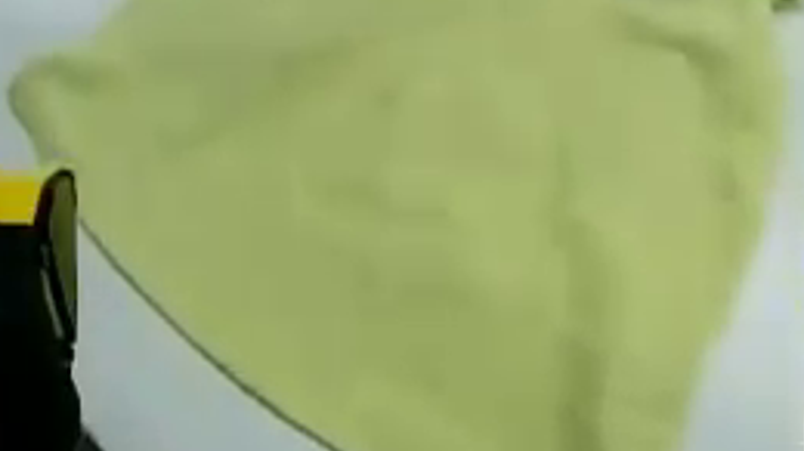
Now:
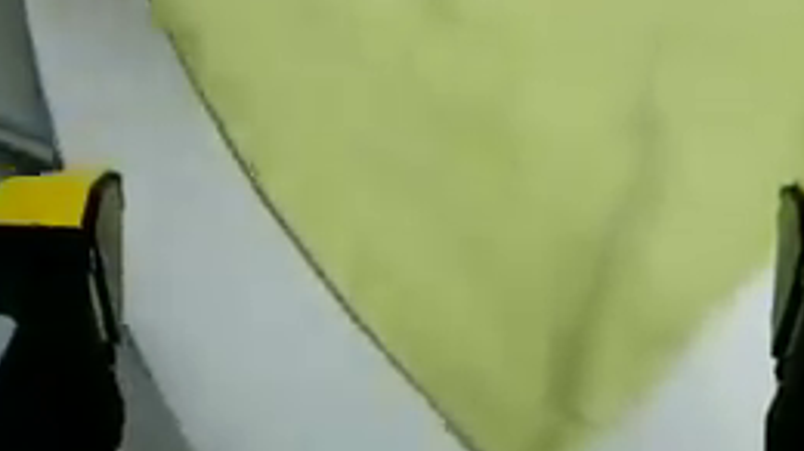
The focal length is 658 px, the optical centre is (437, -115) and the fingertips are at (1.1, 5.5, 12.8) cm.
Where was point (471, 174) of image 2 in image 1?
[441, 329]
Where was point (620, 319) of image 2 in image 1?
[617, 397]
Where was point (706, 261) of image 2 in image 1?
[679, 323]
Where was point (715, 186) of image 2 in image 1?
[659, 267]
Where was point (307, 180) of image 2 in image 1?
[311, 387]
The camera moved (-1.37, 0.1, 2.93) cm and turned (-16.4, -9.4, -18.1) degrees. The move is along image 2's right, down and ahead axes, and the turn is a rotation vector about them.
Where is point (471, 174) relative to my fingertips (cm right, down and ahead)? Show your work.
Same point in image 1: (441, 329)
Lens distortion: too large to triangulate
Depth by eye: about 17.6 cm
Right of the camera: about 1.0 cm
Down from the camera: about 8.3 cm
Offset = (right, down, depth) - fingertips = (1.0, 8.3, 17.6) - (1.1, 5.5, 12.8) = (-0.1, 2.8, 4.8) cm
Between the fingers? no
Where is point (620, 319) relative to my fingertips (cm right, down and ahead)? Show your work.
Same point in image 1: (617, 397)
Lens distortion: too large to triangulate
Depth by eye: about 13.9 cm
Right of the camera: about 4.7 cm
Down from the camera: about 11.3 cm
Offset = (right, down, depth) - fingertips = (4.7, 11.3, 13.9) - (1.1, 5.5, 12.8) = (3.6, 5.8, 1.1) cm
Between the fingers? no
